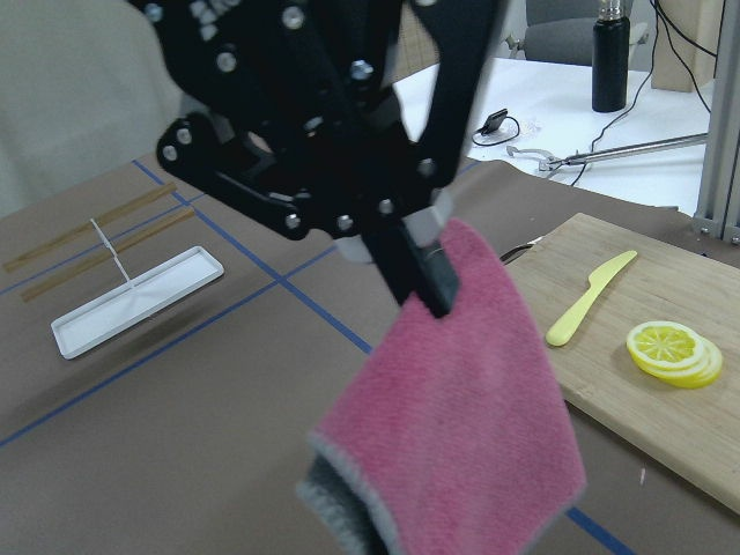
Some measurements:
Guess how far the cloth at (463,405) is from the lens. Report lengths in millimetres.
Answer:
197 millimetres
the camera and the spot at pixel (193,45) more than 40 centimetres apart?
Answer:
no
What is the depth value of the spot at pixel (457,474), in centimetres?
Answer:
19.2 centimetres
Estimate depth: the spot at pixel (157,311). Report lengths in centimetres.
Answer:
75.4 centimetres
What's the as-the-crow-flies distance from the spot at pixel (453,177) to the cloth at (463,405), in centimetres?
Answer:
8.3 centimetres
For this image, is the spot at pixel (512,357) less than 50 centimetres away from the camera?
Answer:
yes
